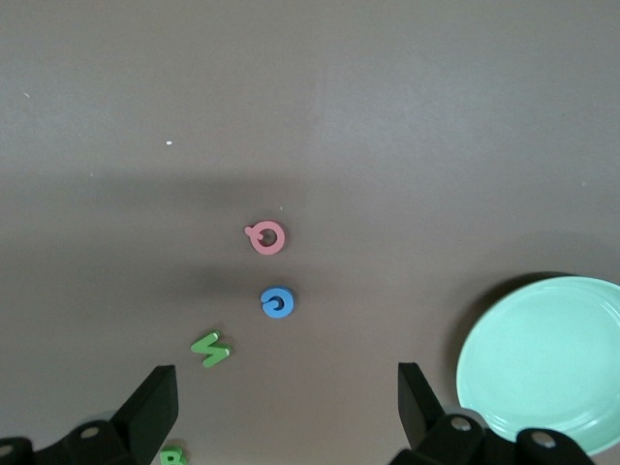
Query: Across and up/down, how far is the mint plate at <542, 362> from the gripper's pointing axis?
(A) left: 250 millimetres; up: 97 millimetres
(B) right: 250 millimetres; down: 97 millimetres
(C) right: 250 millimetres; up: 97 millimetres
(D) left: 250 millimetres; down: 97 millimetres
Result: (B) right: 250 millimetres; down: 97 millimetres
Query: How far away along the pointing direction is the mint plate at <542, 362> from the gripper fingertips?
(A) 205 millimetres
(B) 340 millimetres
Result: (A) 205 millimetres
